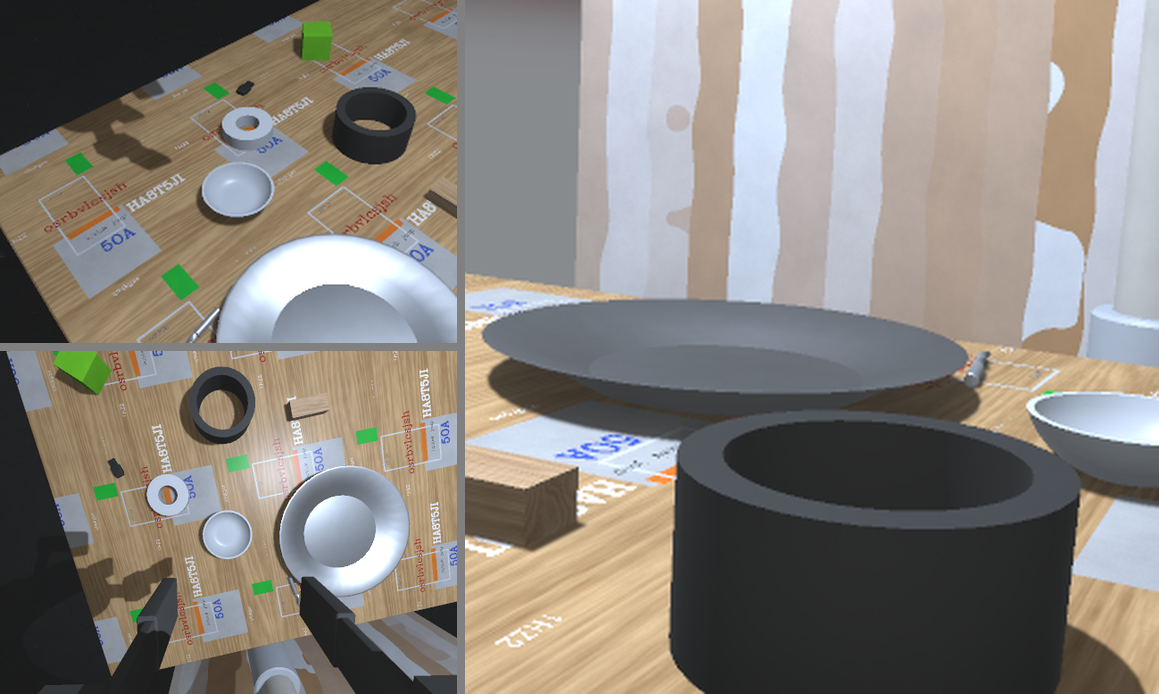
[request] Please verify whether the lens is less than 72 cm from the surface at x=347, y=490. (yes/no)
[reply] Yes.
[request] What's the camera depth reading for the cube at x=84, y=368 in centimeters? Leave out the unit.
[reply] 31.6
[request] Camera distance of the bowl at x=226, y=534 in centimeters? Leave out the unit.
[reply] 39.9
